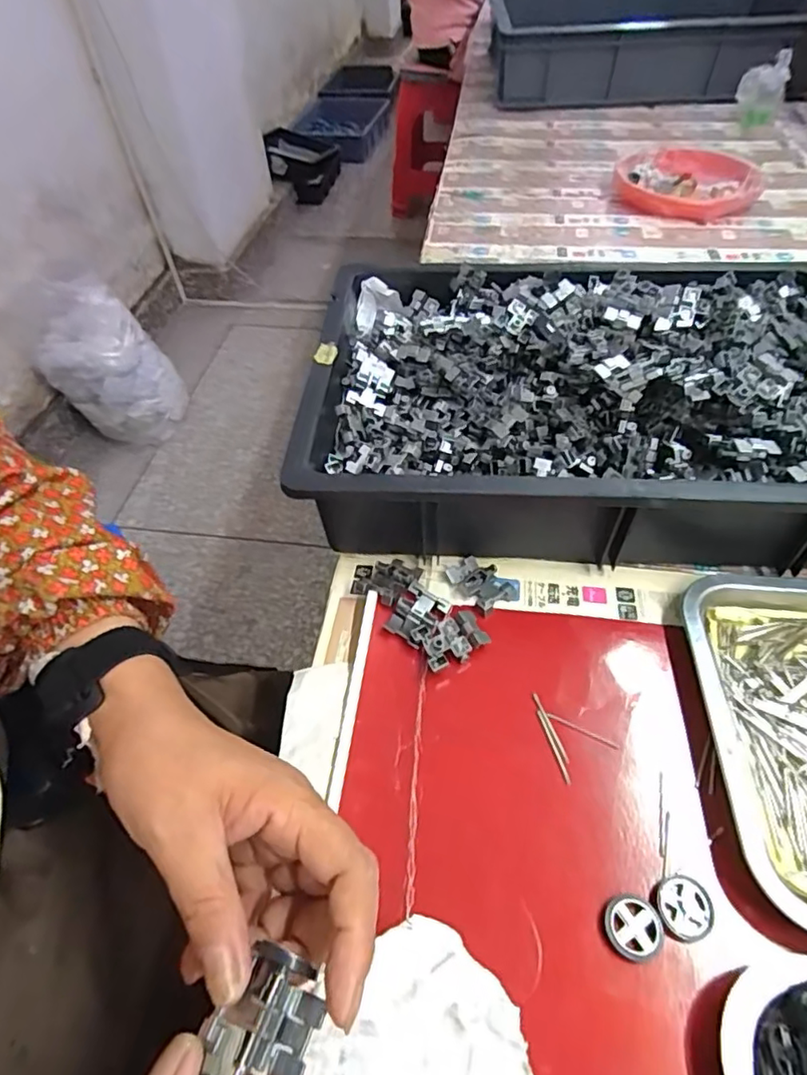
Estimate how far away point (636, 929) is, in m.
0.28
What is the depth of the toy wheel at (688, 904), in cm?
29.2
